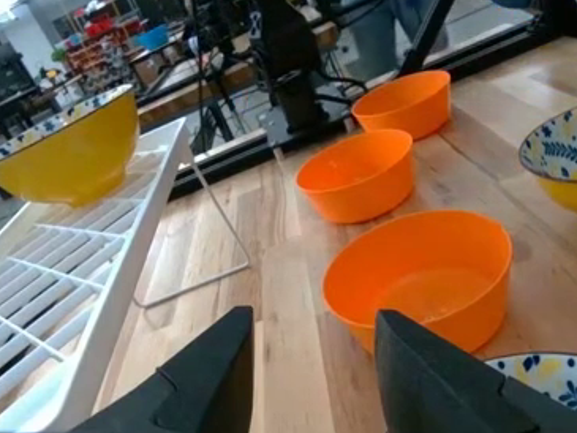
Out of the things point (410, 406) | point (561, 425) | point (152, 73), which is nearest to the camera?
point (561, 425)

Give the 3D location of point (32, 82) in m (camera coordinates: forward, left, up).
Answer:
(4.201, 2.105, 1.094)

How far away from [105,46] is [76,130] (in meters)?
4.207

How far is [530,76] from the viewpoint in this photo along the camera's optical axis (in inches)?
25.33

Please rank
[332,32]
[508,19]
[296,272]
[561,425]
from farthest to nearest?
[332,32]
[508,19]
[296,272]
[561,425]

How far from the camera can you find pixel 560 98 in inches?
21.89

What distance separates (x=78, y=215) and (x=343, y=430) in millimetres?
222

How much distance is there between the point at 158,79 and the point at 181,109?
445 mm

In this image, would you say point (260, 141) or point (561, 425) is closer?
point (561, 425)

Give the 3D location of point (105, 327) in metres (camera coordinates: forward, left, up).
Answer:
(0.191, 0.070, -0.043)

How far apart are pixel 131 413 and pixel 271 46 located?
0.671 meters

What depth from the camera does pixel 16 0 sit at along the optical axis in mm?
4139

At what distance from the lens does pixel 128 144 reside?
34.4 cm

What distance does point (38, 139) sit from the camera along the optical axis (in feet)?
0.986

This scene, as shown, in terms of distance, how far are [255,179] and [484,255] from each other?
417mm

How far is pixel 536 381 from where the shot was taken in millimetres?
220

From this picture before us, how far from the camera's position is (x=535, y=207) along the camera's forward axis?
0.405 meters

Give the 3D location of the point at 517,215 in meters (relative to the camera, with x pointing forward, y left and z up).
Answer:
(0.404, -0.179, 0.000)

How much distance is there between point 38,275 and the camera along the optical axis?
0.274 m

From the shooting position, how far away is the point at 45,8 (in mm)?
4220

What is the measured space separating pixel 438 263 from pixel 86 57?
4.262m

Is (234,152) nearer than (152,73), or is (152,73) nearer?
(234,152)
